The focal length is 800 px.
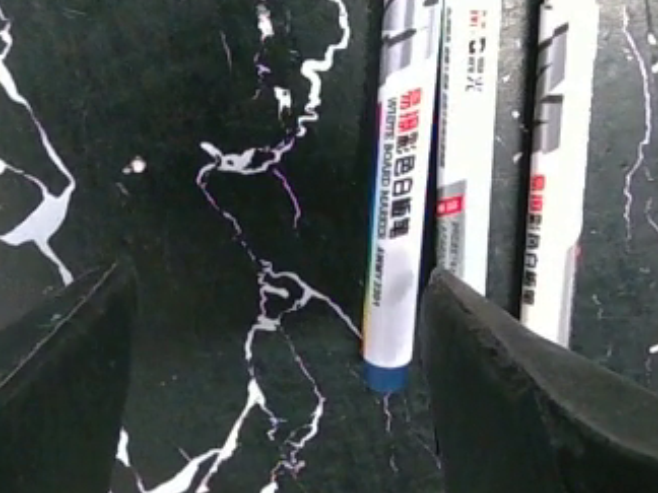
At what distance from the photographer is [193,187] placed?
0.158 metres

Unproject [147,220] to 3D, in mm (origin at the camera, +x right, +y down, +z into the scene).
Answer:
(-37, -5, 161)

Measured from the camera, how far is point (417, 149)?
0.485 feet

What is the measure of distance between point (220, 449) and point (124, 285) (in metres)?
0.064

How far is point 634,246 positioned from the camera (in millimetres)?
172

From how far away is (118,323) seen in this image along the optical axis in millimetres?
136

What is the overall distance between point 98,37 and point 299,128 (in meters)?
0.042

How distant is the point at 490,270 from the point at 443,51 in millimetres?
52

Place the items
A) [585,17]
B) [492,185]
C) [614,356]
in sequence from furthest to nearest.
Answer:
[614,356] > [492,185] > [585,17]

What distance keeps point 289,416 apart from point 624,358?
0.077 meters

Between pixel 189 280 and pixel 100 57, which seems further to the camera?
pixel 189 280

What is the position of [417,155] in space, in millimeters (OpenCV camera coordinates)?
(16, -17, 148)

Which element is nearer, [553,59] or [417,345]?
[553,59]

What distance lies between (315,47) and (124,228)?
0.176ft

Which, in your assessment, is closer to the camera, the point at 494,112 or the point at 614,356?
the point at 494,112

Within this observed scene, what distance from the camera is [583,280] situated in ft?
0.576

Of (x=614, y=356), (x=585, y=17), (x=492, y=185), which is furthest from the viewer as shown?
(x=614, y=356)

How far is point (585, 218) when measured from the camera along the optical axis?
168 millimetres

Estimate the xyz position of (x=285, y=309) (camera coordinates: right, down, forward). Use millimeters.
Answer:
(-10, 13, 173)

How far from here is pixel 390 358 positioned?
169mm

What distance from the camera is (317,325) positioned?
17.6 cm

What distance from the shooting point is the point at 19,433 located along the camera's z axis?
0.087 m

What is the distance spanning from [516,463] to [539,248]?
7.8 centimetres
